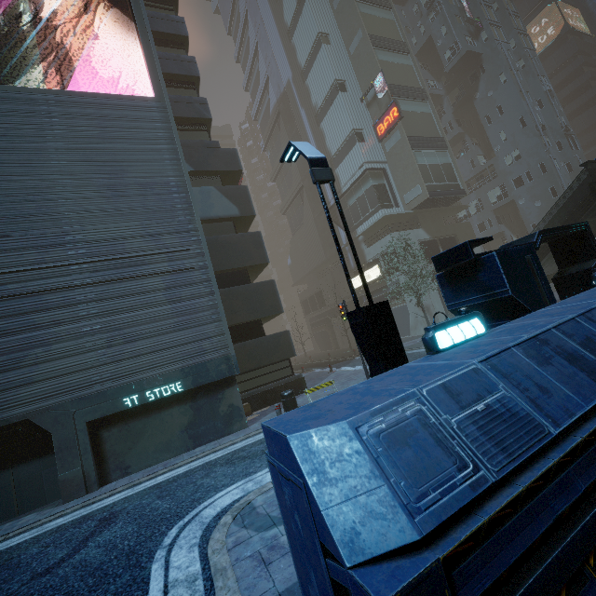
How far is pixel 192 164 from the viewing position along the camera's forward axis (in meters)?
16.9

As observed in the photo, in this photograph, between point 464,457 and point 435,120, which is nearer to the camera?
point 464,457

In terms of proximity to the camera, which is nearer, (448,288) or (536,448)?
(536,448)

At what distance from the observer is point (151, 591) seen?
13.9ft

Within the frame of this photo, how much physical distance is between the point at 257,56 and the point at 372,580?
6025 cm

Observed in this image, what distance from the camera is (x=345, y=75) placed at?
105ft

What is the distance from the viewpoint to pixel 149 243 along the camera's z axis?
39.6 ft

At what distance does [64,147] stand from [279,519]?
48.3ft

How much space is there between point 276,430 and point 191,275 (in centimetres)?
1055

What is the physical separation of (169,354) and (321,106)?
34.5 meters

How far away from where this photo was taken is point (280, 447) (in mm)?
2959

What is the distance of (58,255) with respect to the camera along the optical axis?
1077 cm

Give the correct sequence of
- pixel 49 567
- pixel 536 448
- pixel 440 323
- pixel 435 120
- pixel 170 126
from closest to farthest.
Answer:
pixel 536 448
pixel 440 323
pixel 49 567
pixel 170 126
pixel 435 120

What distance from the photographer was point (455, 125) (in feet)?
136

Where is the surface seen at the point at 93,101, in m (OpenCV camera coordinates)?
(-8.64, -8.33, 12.60)

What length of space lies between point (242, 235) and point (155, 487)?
1242cm

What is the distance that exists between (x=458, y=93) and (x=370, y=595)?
5302 centimetres

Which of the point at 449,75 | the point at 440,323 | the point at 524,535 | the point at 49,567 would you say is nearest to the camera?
the point at 524,535

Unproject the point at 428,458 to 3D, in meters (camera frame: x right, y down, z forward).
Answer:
(1.09, 1.34, 2.49)

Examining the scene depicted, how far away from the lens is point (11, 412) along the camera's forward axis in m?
9.29

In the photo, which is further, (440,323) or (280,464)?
(440,323)

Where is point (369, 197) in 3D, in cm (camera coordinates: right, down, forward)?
(747, -1050, 3127)

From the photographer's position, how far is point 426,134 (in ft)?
100
